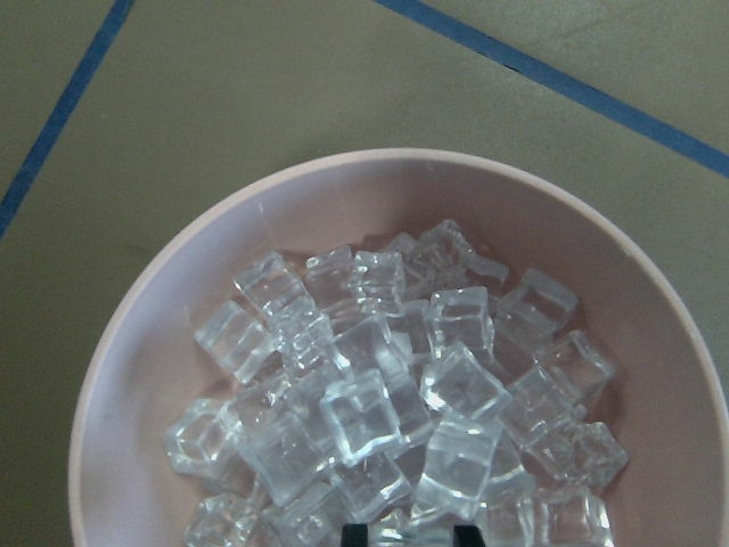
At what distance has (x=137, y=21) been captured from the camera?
0.890ft

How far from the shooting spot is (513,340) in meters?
0.20

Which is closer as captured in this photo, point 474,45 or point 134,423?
point 134,423

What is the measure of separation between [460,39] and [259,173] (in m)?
0.12

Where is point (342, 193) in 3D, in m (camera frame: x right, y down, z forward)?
(-0.008, -0.027, 0.183)

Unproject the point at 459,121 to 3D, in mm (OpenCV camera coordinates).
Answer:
(47, -75, 263)

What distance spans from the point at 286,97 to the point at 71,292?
0.480 feet

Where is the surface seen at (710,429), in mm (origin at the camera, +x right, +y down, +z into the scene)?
(105, 48, 160)

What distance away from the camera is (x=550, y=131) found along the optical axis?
26.2cm

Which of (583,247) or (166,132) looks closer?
(583,247)

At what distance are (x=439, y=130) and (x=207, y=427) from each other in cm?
17.5

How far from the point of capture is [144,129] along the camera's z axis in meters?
0.27

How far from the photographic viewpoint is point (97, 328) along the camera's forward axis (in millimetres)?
263

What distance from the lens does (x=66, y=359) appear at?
0.862ft

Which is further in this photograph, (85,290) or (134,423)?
(85,290)

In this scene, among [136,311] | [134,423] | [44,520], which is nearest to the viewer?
[136,311]

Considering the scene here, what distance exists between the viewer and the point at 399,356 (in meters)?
0.20

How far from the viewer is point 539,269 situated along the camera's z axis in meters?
0.21

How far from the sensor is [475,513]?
0.20m

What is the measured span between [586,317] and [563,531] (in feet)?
0.27

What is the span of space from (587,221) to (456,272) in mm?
58

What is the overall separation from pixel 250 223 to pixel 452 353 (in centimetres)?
8.9

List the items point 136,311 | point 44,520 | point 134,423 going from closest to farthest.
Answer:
point 136,311 → point 134,423 → point 44,520
